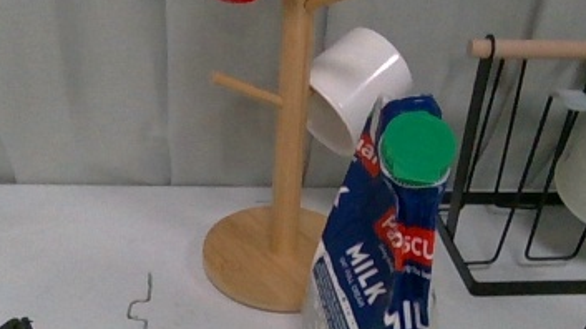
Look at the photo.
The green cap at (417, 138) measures 0.031 metres across.
